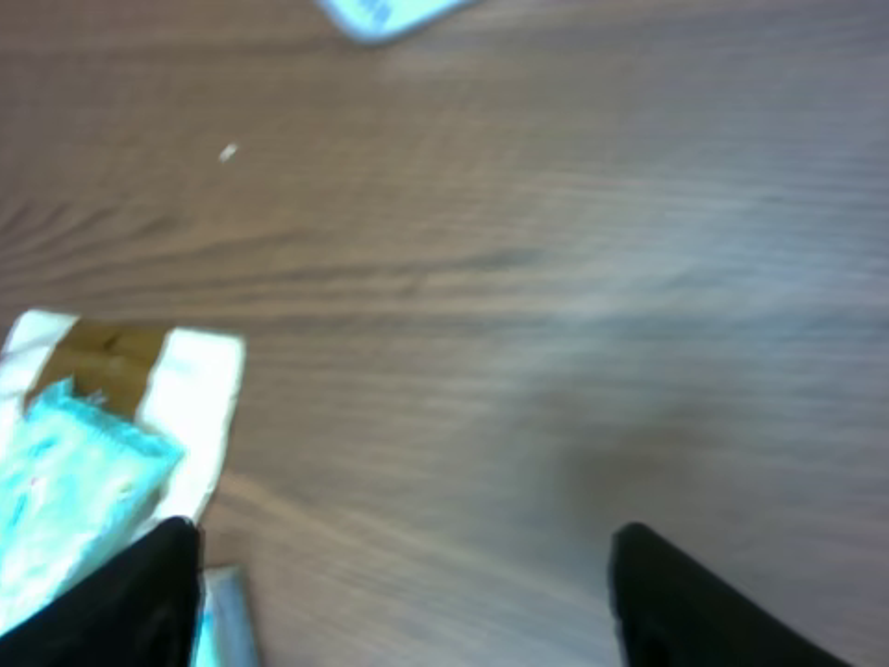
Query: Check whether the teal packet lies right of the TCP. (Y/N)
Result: N.
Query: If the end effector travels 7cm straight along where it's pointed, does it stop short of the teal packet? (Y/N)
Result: Y.
